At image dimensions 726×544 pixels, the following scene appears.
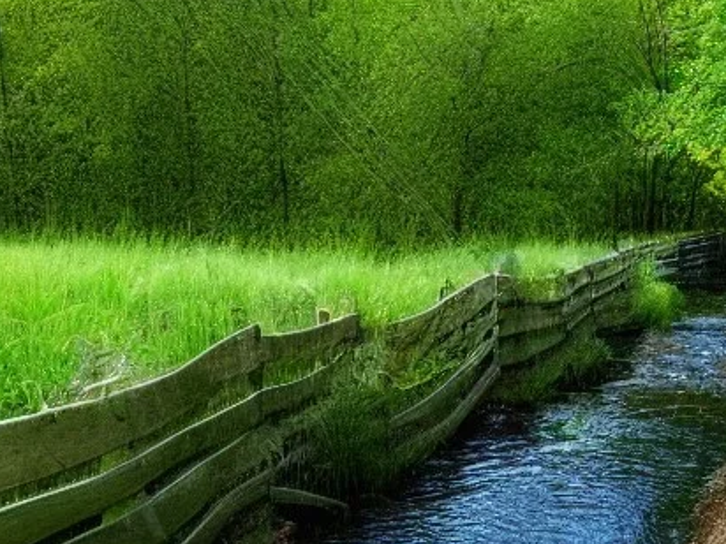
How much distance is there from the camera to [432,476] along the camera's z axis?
635 centimetres

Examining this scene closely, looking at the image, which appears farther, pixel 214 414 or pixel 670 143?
pixel 670 143

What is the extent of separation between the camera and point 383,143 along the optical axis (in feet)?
45.8

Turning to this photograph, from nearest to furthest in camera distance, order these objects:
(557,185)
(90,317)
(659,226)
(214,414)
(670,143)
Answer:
(214,414)
(90,317)
(670,143)
(557,185)
(659,226)

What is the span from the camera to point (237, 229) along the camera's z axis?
12.8m

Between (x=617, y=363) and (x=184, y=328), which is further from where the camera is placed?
(x=617, y=363)

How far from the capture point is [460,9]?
49.4 feet

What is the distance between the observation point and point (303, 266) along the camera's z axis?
859 cm

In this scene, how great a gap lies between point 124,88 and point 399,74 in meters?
4.51

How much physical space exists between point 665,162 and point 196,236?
16056 mm

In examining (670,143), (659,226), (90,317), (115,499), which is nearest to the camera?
(115,499)

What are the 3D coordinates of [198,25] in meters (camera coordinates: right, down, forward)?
(-2.20, -3.33, 11.89)

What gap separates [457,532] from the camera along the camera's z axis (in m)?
5.26

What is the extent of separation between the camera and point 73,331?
491 centimetres

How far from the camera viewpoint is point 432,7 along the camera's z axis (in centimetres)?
1535

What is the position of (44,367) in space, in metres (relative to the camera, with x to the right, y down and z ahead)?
(-1.49, 0.44, 4.34)

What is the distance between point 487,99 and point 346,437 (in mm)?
11345

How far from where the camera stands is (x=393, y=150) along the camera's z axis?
46.8 feet

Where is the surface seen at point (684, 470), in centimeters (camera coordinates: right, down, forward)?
(237, 147, 628)

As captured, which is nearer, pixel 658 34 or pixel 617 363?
pixel 617 363

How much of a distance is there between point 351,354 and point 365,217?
25.0 ft

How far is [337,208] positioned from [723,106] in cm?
587

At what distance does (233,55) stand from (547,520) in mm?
8662
